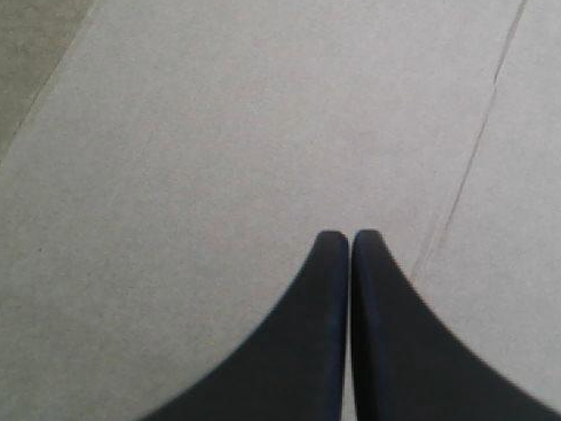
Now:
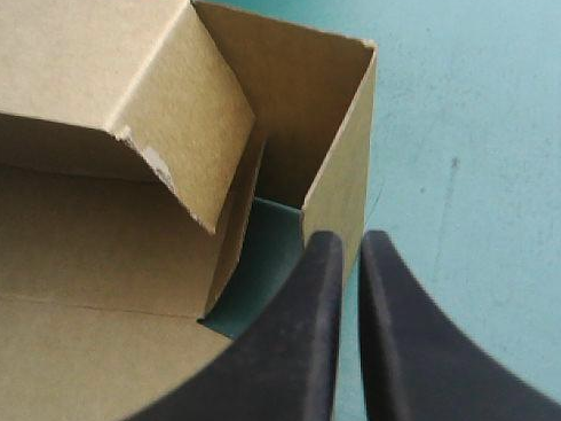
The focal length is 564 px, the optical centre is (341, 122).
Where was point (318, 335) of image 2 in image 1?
on the gripper
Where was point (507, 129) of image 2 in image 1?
out of view
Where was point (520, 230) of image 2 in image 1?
out of view
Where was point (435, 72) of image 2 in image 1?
out of view
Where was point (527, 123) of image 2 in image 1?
out of view
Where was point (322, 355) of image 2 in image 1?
on the gripper
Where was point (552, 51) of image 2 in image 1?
out of view
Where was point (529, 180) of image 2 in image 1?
out of view
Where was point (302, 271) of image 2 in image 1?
on the gripper
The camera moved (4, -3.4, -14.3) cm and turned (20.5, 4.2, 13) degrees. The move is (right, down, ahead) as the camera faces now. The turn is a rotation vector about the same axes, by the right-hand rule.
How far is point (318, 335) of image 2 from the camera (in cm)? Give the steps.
Same point in image 1: it moves with the camera, so can't triangulate
Estimated depth ≈ 8.0 cm
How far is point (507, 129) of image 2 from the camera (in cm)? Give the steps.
Same point in image 1: out of view, so can't triangulate
Estimated depth ≈ 47.9 cm
